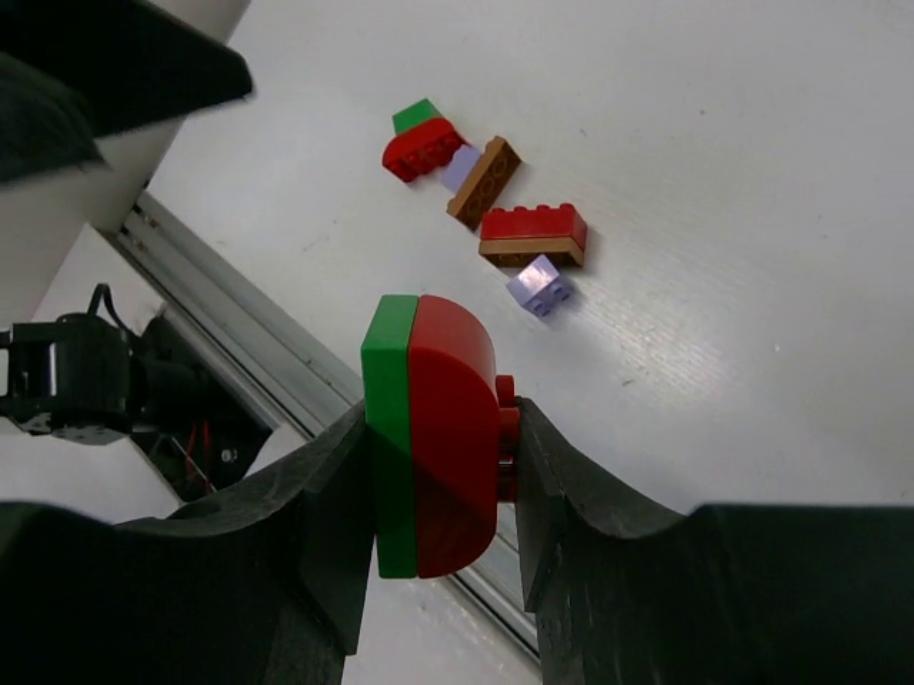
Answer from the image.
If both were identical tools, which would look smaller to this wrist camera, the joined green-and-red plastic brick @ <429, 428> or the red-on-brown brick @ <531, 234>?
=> the red-on-brown brick
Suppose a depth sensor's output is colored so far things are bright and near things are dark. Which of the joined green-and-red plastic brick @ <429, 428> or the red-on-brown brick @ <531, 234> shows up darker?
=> the joined green-and-red plastic brick
